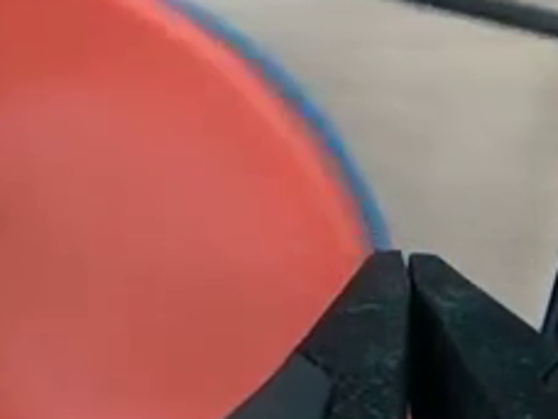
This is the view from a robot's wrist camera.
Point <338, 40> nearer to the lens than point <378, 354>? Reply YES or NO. NO.
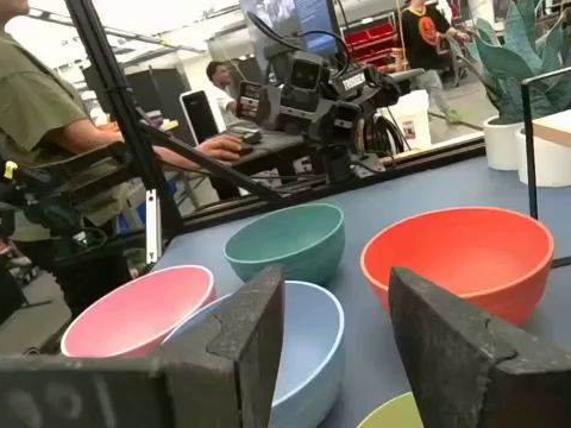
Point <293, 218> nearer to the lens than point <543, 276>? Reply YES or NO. NO.
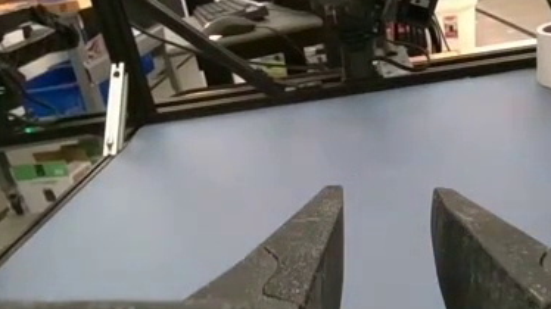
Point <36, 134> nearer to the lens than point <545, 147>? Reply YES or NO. NO.
